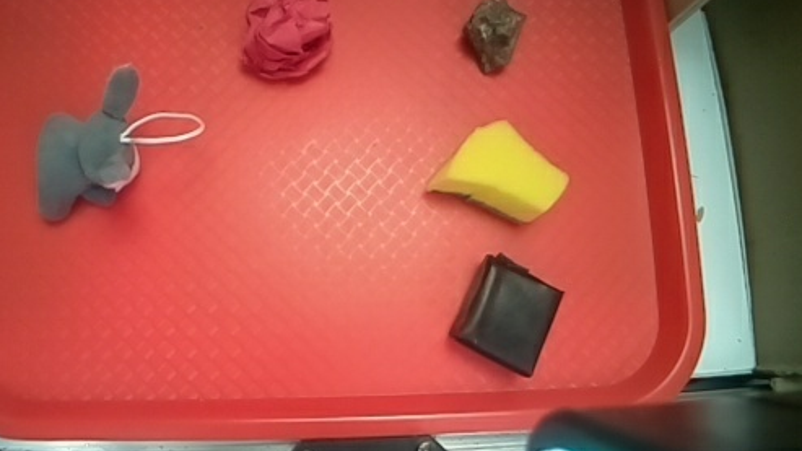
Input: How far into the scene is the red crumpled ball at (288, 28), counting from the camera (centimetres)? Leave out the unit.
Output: 27.2
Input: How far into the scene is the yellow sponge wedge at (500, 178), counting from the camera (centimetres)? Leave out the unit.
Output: 27.1
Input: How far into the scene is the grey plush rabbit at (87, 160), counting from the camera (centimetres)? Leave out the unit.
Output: 26.4
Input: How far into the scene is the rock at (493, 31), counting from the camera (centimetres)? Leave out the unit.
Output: 29.2
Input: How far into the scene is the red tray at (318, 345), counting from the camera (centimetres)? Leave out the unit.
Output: 28.8
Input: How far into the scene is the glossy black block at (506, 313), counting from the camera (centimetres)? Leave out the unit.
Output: 27.1
